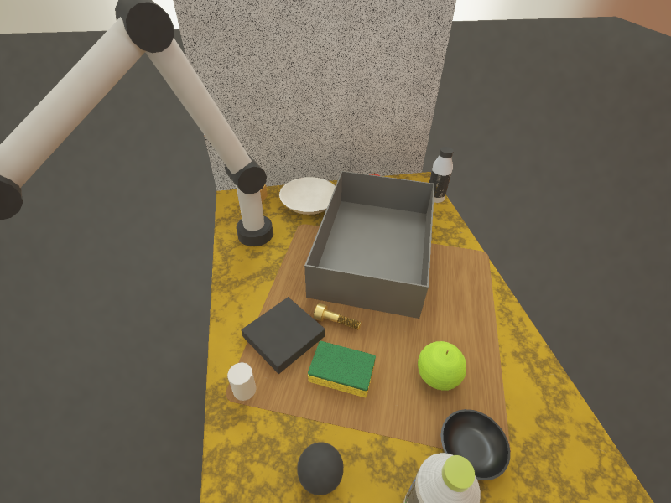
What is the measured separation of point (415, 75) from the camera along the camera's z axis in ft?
3.153

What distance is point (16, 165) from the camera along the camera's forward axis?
18.93 inches

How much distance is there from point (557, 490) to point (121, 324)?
1409mm

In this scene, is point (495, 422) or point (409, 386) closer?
point (495, 422)

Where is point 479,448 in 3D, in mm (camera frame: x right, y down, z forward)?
(204, 280, 546)

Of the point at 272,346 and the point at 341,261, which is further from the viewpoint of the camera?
the point at 341,261

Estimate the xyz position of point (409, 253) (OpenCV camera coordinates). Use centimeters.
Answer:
(16.0, 0.5, 83.3)

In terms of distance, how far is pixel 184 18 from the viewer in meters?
0.790

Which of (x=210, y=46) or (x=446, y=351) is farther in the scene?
(x=210, y=46)

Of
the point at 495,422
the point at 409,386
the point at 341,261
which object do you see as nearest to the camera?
the point at 495,422

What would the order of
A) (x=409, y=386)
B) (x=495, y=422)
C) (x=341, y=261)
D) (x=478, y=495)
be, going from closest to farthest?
1. (x=478, y=495)
2. (x=495, y=422)
3. (x=409, y=386)
4. (x=341, y=261)

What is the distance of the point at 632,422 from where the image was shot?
1.196 meters

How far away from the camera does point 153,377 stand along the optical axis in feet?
4.163

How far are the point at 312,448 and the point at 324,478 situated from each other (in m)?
0.037

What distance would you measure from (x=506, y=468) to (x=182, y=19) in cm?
97.5

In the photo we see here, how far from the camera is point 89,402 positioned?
3.950ft

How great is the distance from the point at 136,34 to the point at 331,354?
0.527 metres

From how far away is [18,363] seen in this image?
129.6 centimetres

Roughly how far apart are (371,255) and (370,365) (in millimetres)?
277

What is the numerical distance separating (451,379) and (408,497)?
0.172 m

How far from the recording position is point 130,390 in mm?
1236

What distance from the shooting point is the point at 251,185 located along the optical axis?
2.431 ft

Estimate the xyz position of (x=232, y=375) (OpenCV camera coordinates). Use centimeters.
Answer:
(-15.1, 18.3, 56.7)
